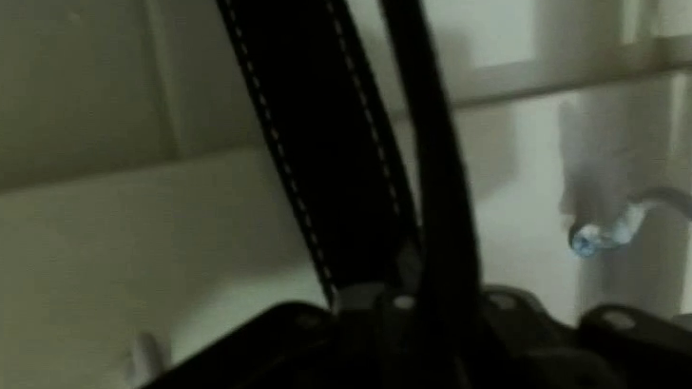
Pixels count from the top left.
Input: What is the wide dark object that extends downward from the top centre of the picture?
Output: A black strap with light stitching
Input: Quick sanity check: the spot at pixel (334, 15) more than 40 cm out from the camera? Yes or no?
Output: no
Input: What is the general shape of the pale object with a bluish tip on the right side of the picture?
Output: Curved and hook-like
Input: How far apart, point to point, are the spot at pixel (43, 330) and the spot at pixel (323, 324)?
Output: 10.6 cm
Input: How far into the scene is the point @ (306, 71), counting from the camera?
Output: 16.6 cm
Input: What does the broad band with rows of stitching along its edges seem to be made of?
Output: Leather or fabric
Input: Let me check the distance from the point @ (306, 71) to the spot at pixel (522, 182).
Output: 9.0 cm
